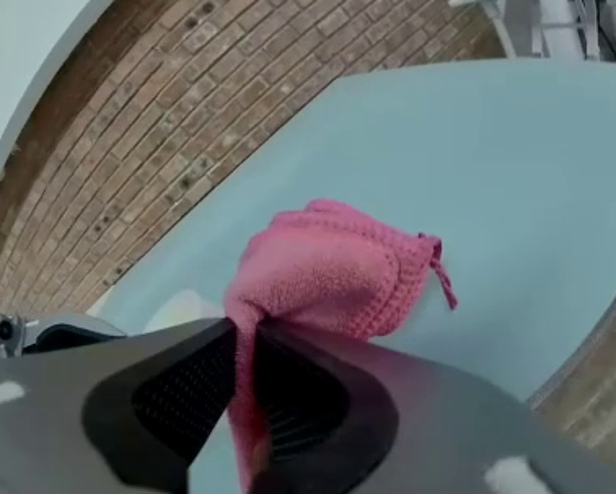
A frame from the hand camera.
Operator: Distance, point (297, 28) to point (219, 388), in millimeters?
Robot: around 869 millimeters
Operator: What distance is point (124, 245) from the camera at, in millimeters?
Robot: around 791 millimeters
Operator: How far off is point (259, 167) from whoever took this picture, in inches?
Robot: around 23.5 inches
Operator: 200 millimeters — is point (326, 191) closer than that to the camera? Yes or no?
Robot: no
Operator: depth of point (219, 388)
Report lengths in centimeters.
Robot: around 9.4 centimeters
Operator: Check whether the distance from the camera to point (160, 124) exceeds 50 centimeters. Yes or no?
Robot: yes
